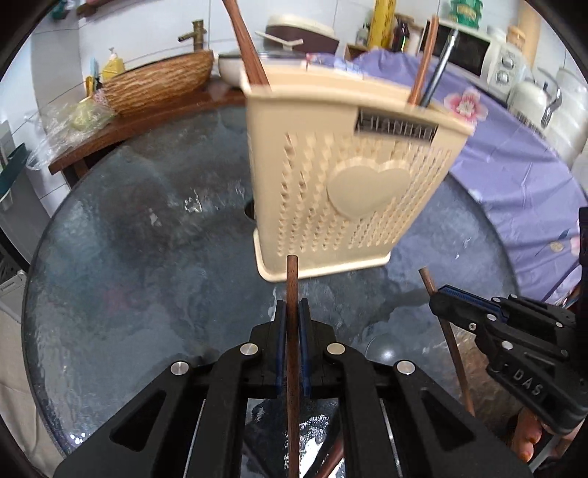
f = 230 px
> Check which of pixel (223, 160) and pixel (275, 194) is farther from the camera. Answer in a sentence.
My answer is pixel (223, 160).
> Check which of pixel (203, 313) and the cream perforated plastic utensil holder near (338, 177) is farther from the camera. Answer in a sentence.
My answer is pixel (203, 313).
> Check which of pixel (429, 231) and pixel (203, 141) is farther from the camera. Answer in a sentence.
My answer is pixel (203, 141).
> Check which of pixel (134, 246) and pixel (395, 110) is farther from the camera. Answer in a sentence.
My answer is pixel (134, 246).
